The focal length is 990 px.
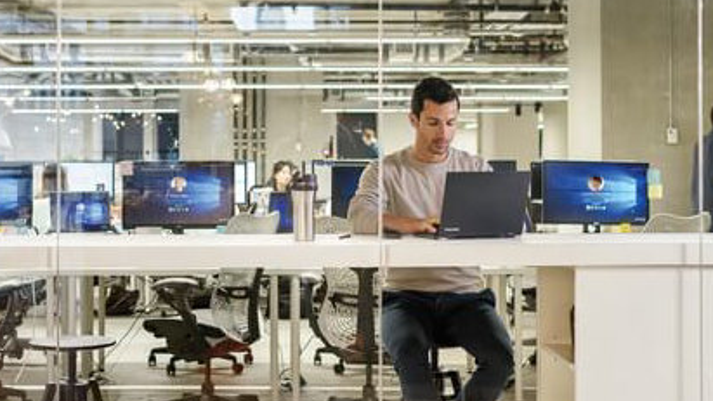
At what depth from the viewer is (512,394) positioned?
352 centimetres

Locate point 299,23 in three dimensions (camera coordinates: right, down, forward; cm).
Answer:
(-24, -73, 415)

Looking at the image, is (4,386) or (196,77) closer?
(4,386)

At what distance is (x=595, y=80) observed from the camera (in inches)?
144

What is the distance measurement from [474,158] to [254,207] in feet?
2.83

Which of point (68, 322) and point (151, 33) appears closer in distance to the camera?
point (68, 322)

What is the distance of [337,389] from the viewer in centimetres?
354

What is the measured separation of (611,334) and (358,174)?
1050mm

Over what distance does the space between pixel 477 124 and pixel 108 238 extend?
141cm

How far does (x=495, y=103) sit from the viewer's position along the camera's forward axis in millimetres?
3748

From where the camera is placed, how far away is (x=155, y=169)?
381cm

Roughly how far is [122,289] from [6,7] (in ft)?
4.04

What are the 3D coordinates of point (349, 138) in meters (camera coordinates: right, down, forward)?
(-0.03, -0.24, 3.79)

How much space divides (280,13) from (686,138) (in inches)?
65.6

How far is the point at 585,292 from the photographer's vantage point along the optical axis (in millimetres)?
3372

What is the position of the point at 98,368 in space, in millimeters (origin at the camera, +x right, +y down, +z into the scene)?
(-909, 591, 3424)

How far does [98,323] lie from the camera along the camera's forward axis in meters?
3.41

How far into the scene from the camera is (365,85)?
3.86 metres

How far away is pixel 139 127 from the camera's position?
147 inches

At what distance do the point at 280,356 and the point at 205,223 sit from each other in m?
0.65
